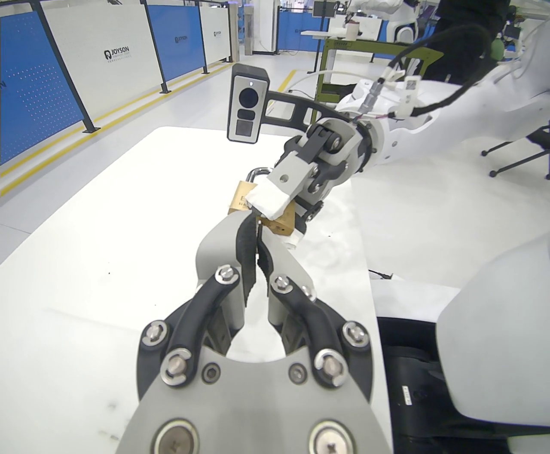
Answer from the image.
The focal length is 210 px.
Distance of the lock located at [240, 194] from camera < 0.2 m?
Yes
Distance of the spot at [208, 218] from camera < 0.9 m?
Yes
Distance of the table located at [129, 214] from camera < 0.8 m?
Yes
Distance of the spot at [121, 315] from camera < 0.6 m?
Yes
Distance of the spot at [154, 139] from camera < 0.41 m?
No
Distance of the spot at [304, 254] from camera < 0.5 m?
Yes
